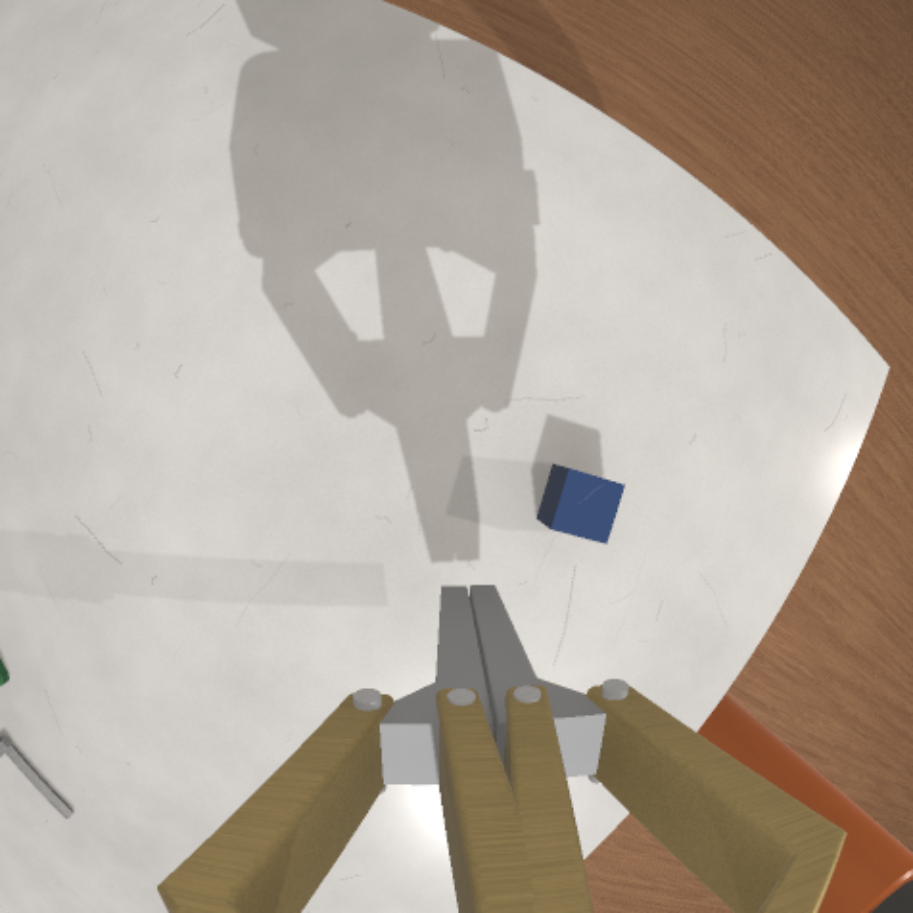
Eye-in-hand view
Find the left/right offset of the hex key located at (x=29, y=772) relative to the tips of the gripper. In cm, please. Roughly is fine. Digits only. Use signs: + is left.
+18
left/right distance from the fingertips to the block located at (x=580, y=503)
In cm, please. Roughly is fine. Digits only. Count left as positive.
-3
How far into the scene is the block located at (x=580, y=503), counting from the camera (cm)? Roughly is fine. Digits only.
14
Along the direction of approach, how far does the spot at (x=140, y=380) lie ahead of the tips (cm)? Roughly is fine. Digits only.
2
